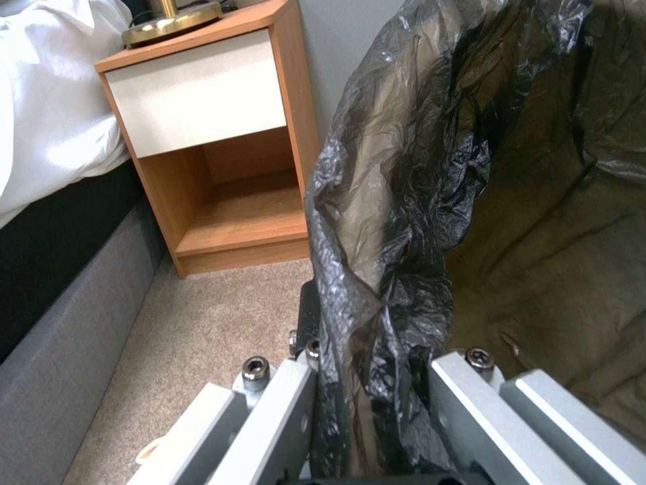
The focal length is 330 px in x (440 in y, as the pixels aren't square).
Relative to the camera, the surface at (74, 428) sits at a depth of 56.7 cm.
The straight-line distance between the surface at (82, 211) and the surface at (151, 249) is 22.0 cm.
For the surface at (32, 27) versus the surface at (84, 225), the deeper object is the surface at (84, 225).
Going straight from the surface at (293, 215) to the surface at (32, 27) covers 53.7 cm.
